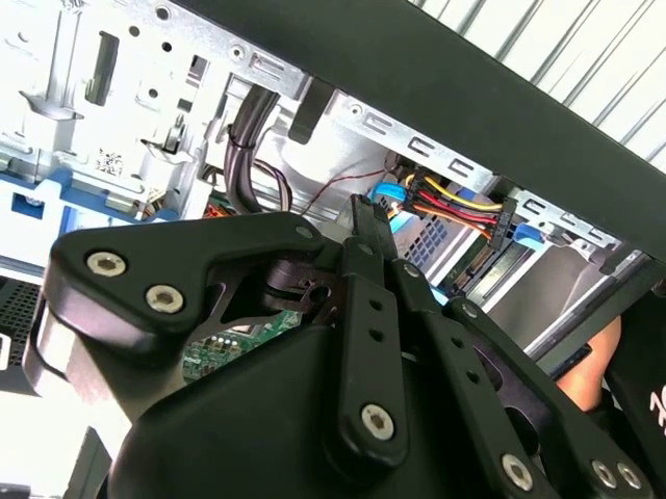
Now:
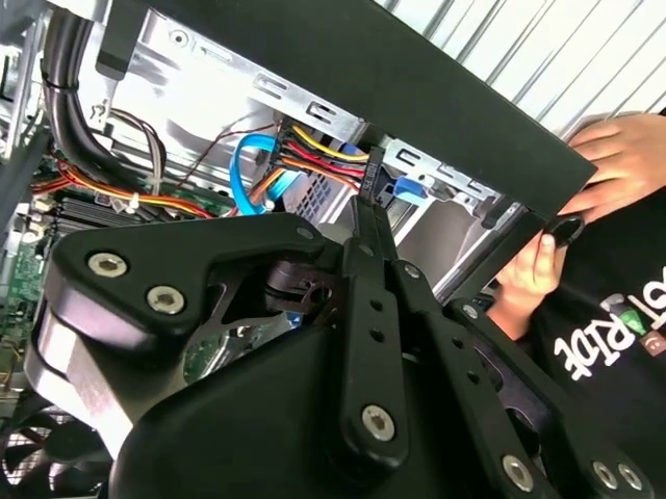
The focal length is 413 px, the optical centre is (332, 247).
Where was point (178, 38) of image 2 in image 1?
[354, 111]
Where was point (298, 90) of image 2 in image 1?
[444, 150]
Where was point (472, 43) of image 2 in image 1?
[577, 93]
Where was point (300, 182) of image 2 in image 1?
[412, 224]
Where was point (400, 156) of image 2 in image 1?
[526, 205]
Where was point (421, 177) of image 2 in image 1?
[542, 224]
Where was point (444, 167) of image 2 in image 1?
[567, 216]
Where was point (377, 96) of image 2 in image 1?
[513, 153]
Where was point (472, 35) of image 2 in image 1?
[577, 86]
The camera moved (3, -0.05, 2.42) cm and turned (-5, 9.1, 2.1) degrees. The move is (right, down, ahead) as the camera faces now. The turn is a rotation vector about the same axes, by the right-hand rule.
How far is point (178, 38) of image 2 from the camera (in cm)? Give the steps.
In image 1: (354, 111)
Lens distortion: small
Without the rotation = (354, 111) rotated by (5, -9.1, -2.1) degrees = (282, 69)
Shift in x = 282 - 178 = 104 px
Pixels from centre = 282 - 332 = -50 px
Depth = (focal length × move right - pixels from centre × move ahead) / shift = (413 × 3 - (-50) × 2.42) / 104 = (1239 - (-121)) / 104 = 1360 / 104 = 13.1 cm
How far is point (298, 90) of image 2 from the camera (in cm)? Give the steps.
In image 1: (444, 150)
Lens distortion: small
Without the rotation = (444, 150) rotated by (5, -9.1, -2.1) degrees = (374, 112)
Shift in x = 374 - 298 = 76 px
Pixels from centre = 374 - 332 = 42 px
Depth = (focal length × move right - pixels from centre × move ahead) / shift = (413 × 3 - 42 × 2.42) / 76 = (1239 - 101.64) / 76 = 1137.36 / 76 = 15.0 cm
